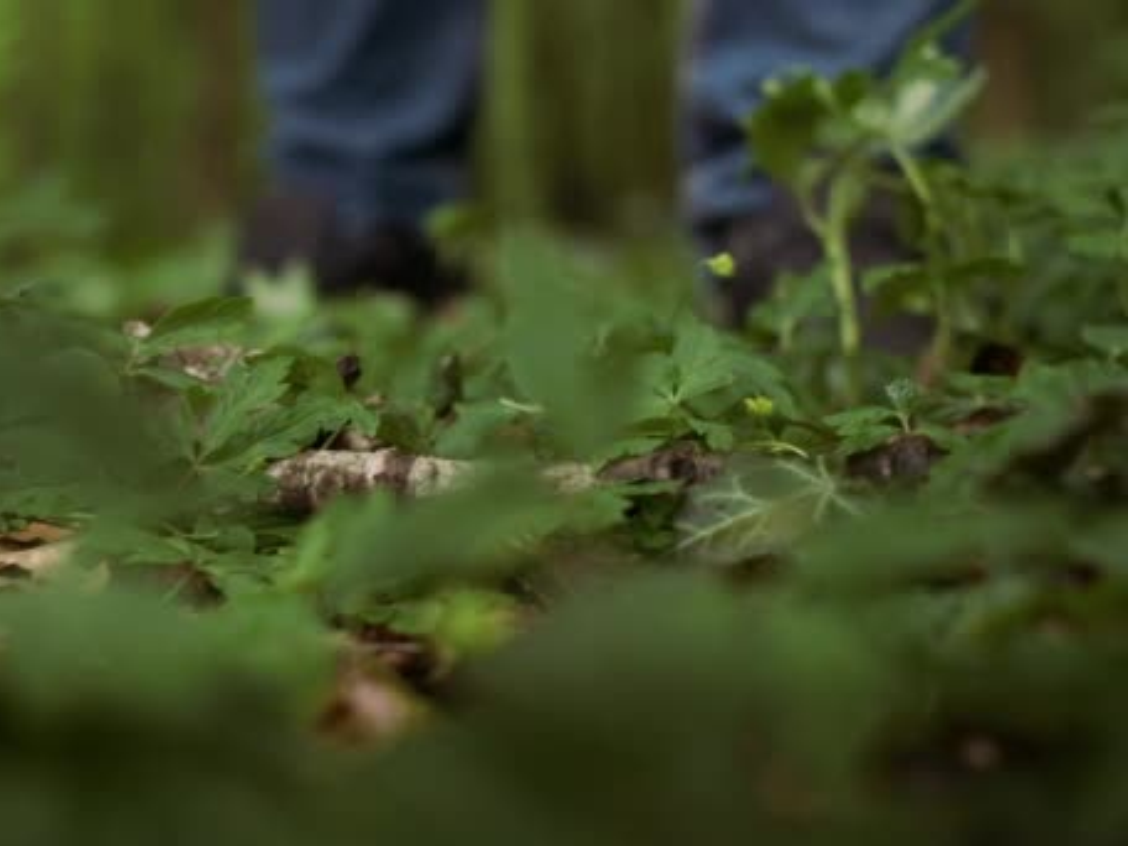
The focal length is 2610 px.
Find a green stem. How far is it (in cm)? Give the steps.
Position in the image: (844, 305)
Edges: (834, 223), (857, 399)
Size in pixels = √((857 − 834)² + (399 − 223)²) = 177 px
True size ≈ 7.8 cm
Distance from the camera = focal length × true size ÷ size in pixels = 2610 × 7.8 ÷ 177 = 115.0 cm
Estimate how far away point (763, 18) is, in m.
1.715
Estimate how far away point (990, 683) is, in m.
0.732
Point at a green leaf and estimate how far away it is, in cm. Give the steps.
Position in the image: (196, 325)
Edges: (142, 345), (251, 305)
Size in pixels = √((251 − 142)² + (345 − 305)²) = 116 px
True size ≈ 4.4 cm
Distance from the camera = focal length × true size ÷ size in pixels = 2610 × 4.4 ÷ 116 = 99.0 cm
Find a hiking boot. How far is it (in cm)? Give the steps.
Position in the image: (342, 251)
Edges: (241, 228), (463, 280)
Size in pixels = √((463 − 241)² + (280 − 228)²) = 228 px
True size ≈ 18.0 cm
Distance from the camera = focal length × true size ÷ size in pixels = 2610 × 18.0 ÷ 228 = 206.1 cm
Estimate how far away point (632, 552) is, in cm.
91.7
